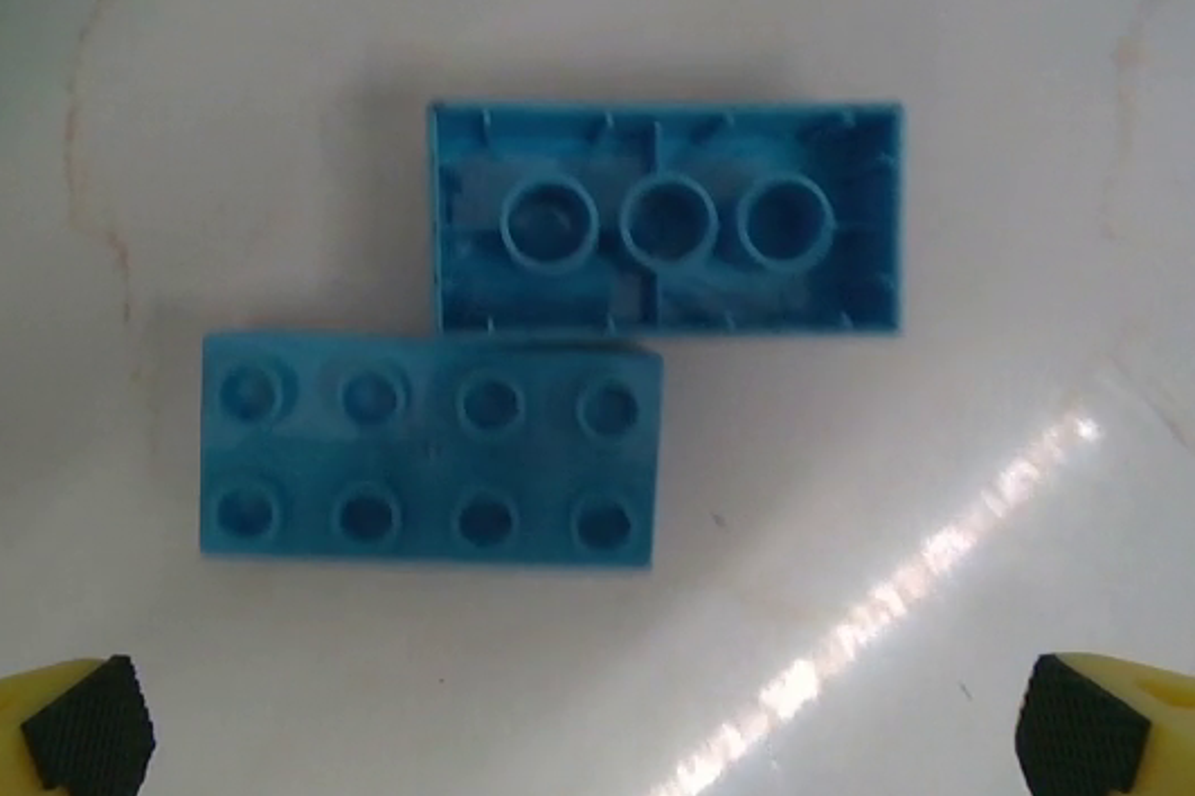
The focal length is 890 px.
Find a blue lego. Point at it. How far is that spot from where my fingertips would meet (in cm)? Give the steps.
Where the fingertips would meet: pixel (576, 701), depth ~ 9.4 cm
Blue lego: pixel (588, 221), depth ~ 11.9 cm
Forward = object depth - fingertip depth = 11.9 - 9.4 = 2.5 cm
Right of the fingertips ~ 0.2 cm
Down from the fingertips ~ -5.5 cm
Straight-line distance = sqrt(forward**2 + right**2 + down**2) = sqrt(2.5**2 + 0.2**2 + (-5.5)**2) = 6.0 cm
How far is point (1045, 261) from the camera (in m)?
0.144
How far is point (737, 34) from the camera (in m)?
0.138
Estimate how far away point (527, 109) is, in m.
0.114
